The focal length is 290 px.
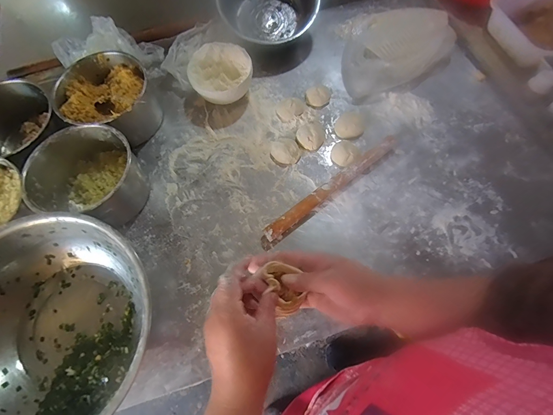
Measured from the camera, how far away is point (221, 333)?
11.05 inches

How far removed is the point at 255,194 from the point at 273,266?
348 mm

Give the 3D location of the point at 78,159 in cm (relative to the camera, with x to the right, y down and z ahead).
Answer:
(-46.1, -11.3, 67.8)

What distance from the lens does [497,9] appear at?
824 millimetres

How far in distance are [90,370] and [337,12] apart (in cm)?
109.0

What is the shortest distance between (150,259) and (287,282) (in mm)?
424

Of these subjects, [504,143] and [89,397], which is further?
[504,143]

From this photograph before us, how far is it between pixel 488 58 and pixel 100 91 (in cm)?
103.8

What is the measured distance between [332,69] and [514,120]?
0.468 metres

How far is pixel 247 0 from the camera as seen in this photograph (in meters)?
0.831

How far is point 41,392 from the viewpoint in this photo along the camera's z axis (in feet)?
1.768

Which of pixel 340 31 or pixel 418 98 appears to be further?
pixel 340 31

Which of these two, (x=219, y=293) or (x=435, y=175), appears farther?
(x=435, y=175)

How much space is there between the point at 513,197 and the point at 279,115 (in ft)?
1.866

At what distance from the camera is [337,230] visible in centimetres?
62.9

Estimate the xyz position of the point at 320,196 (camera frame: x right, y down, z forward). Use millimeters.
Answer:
(97, -24, 634)

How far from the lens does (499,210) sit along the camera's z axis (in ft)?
2.074

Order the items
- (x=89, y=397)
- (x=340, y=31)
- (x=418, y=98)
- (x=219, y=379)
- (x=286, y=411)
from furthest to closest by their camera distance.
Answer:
(x=340, y=31) → (x=418, y=98) → (x=286, y=411) → (x=89, y=397) → (x=219, y=379)

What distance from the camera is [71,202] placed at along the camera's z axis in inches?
27.05

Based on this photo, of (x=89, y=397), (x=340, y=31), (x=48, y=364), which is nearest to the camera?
(x=89, y=397)

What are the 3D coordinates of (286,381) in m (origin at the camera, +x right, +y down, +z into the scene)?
(0.038, 0.696, 1.161)

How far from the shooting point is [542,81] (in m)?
0.690

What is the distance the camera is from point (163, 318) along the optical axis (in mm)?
582
